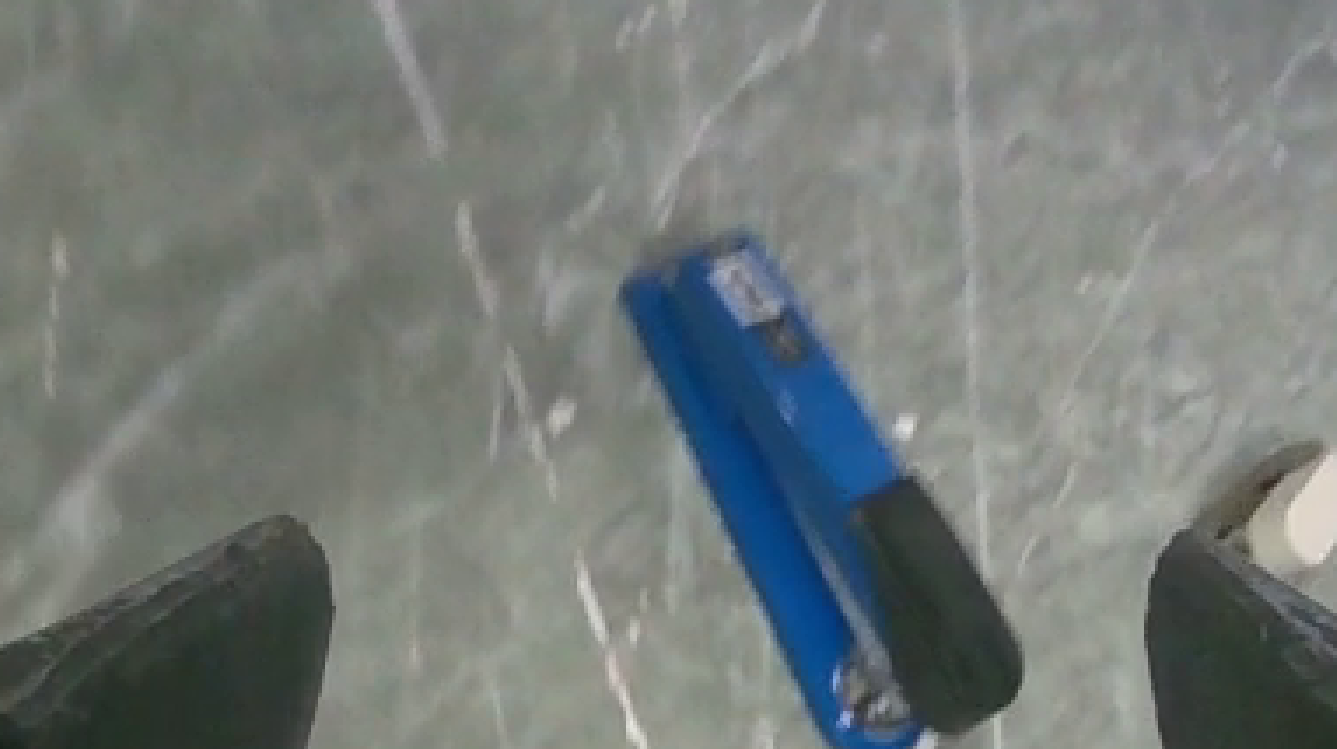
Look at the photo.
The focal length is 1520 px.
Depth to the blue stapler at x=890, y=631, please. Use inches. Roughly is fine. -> 15 in
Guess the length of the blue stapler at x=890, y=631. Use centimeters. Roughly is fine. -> 14 cm
